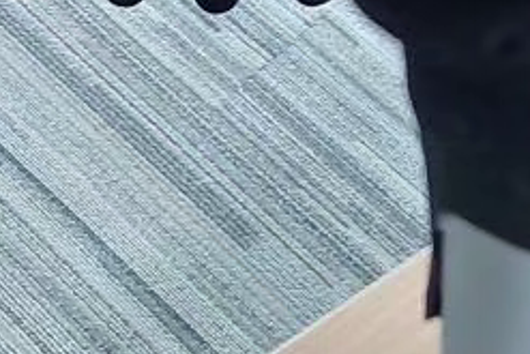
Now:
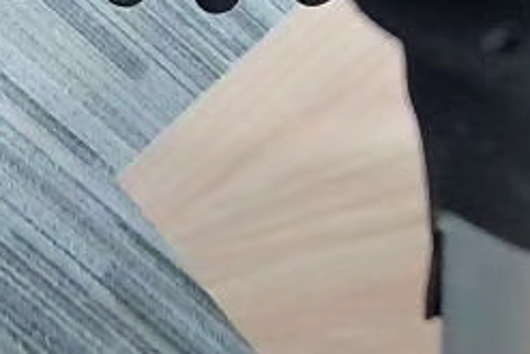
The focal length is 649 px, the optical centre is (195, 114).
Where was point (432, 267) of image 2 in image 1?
on the gripper
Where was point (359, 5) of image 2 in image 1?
on the gripper
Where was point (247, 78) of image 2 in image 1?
hidden
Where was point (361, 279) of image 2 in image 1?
out of view
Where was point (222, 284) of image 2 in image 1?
out of view
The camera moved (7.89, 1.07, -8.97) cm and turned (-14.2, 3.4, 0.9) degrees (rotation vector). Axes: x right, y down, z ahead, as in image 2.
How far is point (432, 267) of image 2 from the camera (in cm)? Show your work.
Same point in image 1: it moves with the camera, so can't triangulate
Depth ≈ 7.0 cm
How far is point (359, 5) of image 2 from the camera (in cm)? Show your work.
Same point in image 1: it moves with the camera, so can't triangulate
Depth ≈ 5.8 cm
